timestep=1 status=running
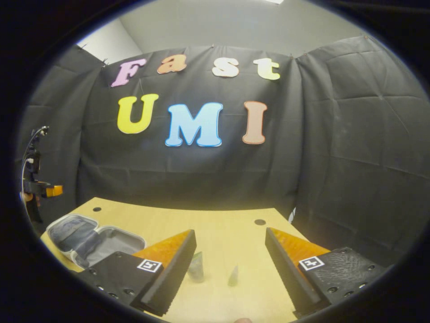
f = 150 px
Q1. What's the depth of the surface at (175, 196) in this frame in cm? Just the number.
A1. 84.4

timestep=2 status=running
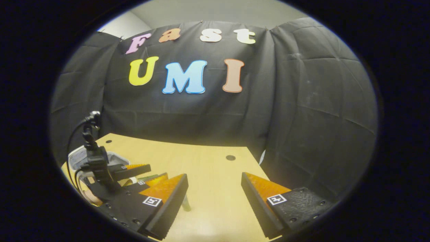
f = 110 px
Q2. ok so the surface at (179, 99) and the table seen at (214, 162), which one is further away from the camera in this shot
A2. surface at (179, 99)

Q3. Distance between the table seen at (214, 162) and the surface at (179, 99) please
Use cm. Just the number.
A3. 55.6

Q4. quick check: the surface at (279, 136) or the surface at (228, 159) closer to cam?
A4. surface at (228, 159)

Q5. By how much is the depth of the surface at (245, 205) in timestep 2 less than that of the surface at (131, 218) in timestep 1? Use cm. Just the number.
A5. 29.4

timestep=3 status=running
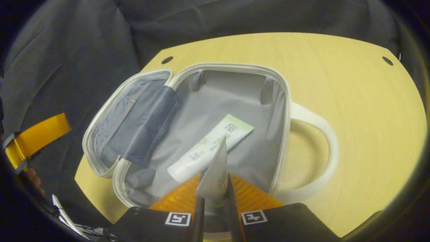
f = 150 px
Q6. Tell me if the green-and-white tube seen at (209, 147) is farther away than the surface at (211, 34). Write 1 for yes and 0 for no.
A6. 0

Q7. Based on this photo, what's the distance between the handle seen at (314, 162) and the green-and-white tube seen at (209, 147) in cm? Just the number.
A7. 17.0

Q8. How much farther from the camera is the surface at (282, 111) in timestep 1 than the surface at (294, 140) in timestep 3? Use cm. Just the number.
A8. 58.4

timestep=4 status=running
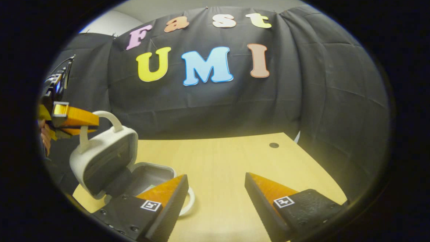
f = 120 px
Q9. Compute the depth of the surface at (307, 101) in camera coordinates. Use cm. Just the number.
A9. 62.2

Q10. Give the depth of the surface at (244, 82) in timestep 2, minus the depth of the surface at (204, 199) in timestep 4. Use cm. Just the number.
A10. 46.0

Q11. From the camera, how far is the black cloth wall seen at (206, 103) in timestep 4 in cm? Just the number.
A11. 78.5

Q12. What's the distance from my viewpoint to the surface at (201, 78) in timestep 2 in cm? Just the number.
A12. 73.5

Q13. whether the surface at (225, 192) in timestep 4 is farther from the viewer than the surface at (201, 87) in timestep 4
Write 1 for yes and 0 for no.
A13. 0

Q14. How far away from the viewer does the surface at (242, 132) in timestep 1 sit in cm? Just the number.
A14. 81.2

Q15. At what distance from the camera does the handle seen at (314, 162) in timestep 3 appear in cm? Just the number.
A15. 16.6

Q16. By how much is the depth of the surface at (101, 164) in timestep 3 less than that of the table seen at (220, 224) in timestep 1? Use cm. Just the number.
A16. 32.9

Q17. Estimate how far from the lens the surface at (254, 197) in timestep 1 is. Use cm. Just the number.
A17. 85.3

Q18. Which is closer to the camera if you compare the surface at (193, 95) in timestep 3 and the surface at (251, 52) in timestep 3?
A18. surface at (193, 95) in timestep 3

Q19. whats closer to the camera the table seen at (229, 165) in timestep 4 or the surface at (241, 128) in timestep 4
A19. table seen at (229, 165) in timestep 4

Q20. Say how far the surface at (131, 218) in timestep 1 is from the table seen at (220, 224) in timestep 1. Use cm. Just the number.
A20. 43.5

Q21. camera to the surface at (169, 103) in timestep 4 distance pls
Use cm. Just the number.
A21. 79.7

